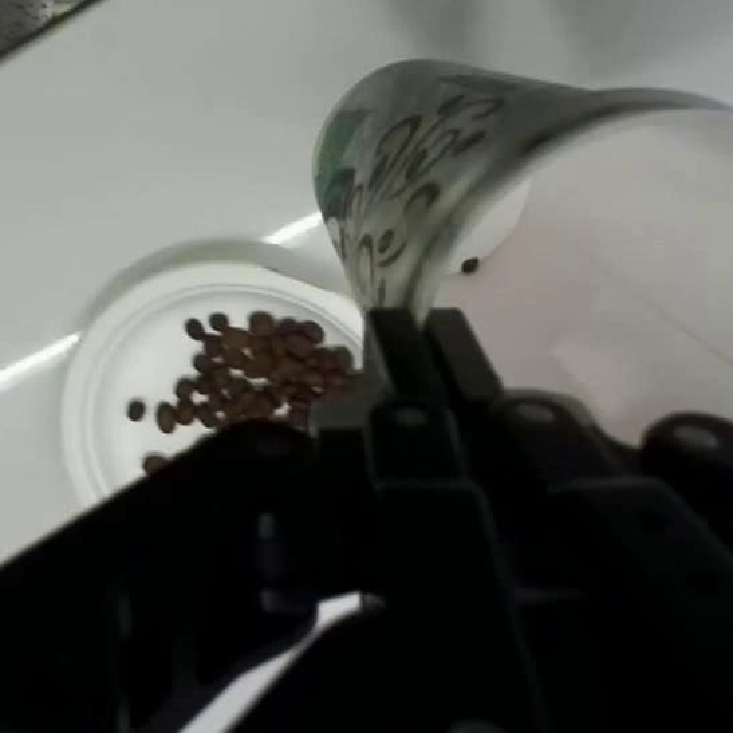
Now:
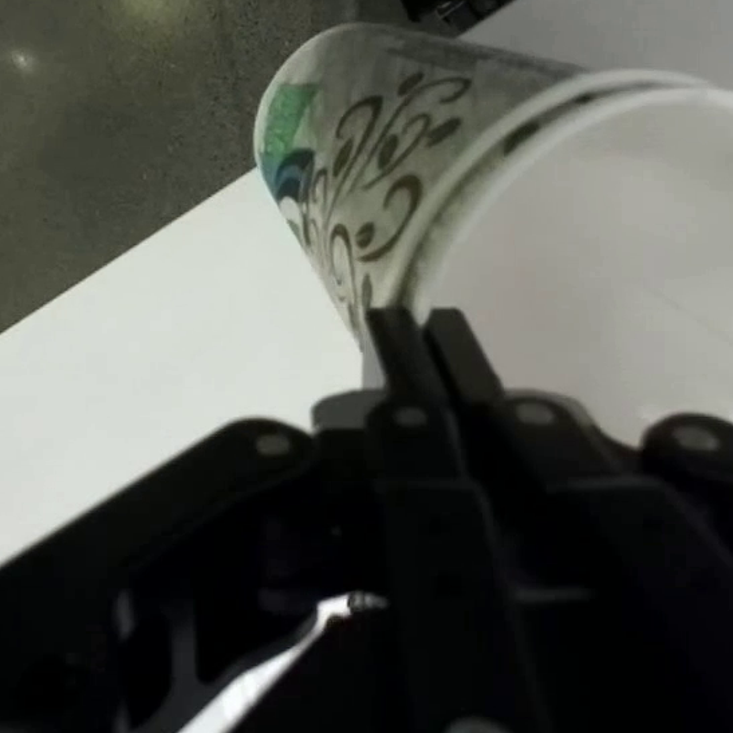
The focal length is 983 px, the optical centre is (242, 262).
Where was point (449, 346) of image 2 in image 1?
on the gripper
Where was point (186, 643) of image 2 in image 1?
on the gripper
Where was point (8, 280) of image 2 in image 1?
out of view
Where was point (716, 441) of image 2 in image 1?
on the gripper
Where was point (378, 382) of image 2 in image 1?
on the gripper
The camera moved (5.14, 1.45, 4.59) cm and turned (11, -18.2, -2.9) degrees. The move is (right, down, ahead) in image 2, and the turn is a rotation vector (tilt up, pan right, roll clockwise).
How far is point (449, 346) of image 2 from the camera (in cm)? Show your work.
Match in image 1: it moves with the camera, so can't triangulate
Depth ~ 15.1 cm
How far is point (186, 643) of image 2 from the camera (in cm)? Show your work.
Match in image 1: it moves with the camera, so can't triangulate
Depth ~ 10.7 cm
